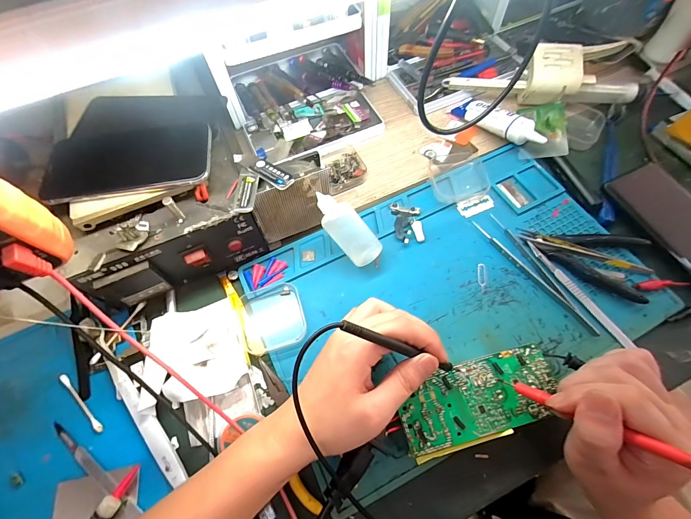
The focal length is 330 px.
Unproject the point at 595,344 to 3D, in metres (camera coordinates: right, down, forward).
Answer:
(0.229, 0.078, 0.299)

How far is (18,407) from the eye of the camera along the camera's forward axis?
0.300 m

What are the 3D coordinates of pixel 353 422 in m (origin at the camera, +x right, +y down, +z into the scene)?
(0.005, 0.109, 0.219)

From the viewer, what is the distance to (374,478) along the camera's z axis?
0.268 metres

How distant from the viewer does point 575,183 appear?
37.6cm

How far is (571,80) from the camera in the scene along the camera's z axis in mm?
407

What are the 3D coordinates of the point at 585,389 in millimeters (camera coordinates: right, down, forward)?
(154, 84, 210)

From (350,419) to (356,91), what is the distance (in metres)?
0.436

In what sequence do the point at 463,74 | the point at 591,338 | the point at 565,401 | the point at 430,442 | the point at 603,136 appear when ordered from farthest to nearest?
the point at 463,74, the point at 603,136, the point at 591,338, the point at 430,442, the point at 565,401

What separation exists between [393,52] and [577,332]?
1.472ft

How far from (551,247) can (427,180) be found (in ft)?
0.499

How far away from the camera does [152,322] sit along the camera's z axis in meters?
0.325

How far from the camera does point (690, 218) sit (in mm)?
365

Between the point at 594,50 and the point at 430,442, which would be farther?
the point at 594,50

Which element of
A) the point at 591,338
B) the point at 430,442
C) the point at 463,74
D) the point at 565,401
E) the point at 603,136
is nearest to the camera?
the point at 565,401

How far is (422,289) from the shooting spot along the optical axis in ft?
1.110

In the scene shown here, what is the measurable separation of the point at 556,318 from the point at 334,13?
0.425m

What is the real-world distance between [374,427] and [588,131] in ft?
1.497

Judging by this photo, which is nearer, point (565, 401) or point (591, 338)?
point (565, 401)

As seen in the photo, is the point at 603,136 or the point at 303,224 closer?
the point at 303,224

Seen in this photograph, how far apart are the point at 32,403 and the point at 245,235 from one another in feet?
0.815

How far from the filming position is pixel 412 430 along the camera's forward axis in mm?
260

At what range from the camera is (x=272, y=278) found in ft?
1.144
